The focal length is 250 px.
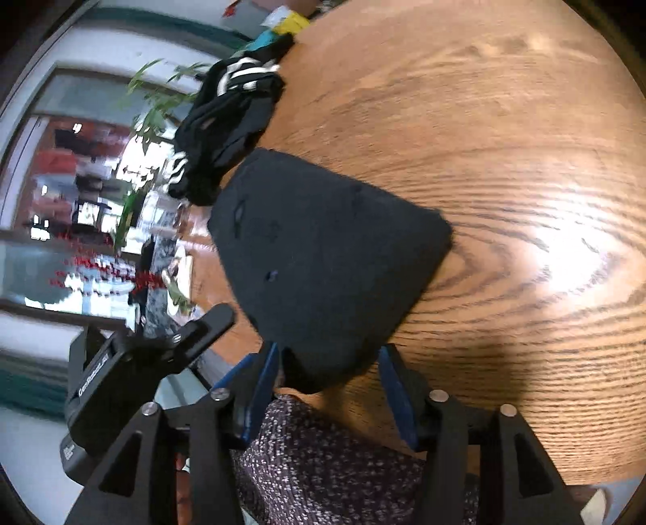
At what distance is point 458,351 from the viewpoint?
10.4 cm

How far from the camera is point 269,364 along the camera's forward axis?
9.4 centimetres

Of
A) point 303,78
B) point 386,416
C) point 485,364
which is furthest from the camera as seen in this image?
point 303,78

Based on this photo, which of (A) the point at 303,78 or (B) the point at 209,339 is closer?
(B) the point at 209,339

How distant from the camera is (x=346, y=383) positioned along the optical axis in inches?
5.92

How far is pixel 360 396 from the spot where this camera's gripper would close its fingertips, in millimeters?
45

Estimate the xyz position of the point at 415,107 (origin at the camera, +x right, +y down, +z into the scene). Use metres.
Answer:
(0.066, -0.124, 0.135)

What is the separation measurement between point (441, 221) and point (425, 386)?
0.273 ft

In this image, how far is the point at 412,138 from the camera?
0.137m

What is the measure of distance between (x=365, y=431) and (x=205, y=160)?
0.418 metres

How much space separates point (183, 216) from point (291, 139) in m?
0.422

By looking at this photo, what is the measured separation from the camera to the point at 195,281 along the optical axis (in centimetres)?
39.6

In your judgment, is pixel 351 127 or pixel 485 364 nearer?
pixel 485 364

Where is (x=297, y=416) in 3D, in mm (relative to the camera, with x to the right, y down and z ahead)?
(-20, 105, 167)

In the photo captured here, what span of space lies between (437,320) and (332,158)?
152mm

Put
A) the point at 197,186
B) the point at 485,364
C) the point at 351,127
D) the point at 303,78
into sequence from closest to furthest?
the point at 485,364 → the point at 351,127 → the point at 303,78 → the point at 197,186

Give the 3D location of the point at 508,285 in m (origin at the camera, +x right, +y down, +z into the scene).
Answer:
(0.086, 0.003, 0.091)

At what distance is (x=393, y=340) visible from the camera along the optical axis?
5.17 inches

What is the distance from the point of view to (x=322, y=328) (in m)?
0.146

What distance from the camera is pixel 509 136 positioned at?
0.294 feet

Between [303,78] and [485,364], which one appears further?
[303,78]

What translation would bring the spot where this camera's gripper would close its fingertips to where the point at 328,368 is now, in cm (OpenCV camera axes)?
(0.1, 1.7, 1.3)

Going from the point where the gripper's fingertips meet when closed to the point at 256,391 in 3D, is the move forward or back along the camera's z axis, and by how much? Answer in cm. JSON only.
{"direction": "back", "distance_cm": 5.3}

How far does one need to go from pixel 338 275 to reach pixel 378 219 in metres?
0.040

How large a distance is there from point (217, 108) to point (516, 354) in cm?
44.5

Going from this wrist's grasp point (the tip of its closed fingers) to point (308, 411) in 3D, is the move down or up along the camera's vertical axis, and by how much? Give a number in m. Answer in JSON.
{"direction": "down", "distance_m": 0.064}

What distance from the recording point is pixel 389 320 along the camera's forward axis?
13.0 cm
